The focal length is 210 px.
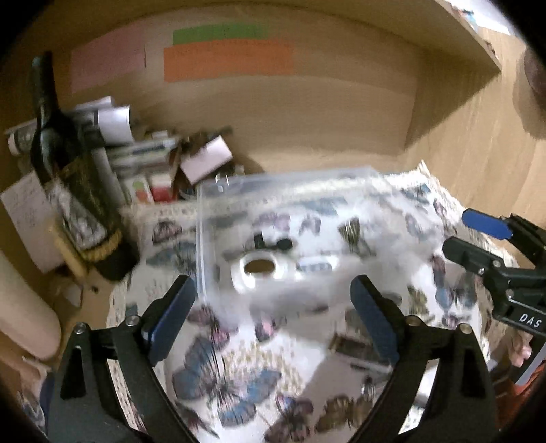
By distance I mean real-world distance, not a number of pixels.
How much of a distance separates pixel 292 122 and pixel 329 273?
0.27 m

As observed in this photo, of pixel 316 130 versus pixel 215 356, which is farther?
pixel 316 130

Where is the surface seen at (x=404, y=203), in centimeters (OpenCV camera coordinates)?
(19.3, -2.4, 26.6)

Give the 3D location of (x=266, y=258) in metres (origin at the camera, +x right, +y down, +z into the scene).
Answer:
(-0.007, 0.038, 0.205)

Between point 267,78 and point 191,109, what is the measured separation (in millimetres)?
132

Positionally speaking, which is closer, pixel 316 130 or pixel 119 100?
pixel 119 100

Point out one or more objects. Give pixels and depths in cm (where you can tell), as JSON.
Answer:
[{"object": "white tape roll", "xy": [259, 269], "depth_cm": 19.7}, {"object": "clear plastic box", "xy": [290, 201]}, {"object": "dark wine bottle", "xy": [72, 177]}, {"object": "butterfly-print cloth", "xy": [239, 375], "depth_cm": 14.7}]

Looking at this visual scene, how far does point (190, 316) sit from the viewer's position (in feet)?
0.61

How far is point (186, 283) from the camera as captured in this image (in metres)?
0.10

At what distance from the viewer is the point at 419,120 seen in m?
0.36

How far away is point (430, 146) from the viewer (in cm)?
35.5

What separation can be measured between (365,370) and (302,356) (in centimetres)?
6.6

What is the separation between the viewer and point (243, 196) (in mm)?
294

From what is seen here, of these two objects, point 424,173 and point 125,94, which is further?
point 424,173

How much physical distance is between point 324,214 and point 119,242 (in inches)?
11.47

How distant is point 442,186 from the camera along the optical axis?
349 mm

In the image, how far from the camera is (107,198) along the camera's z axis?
0.19 metres

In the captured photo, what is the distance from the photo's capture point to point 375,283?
0.22 m
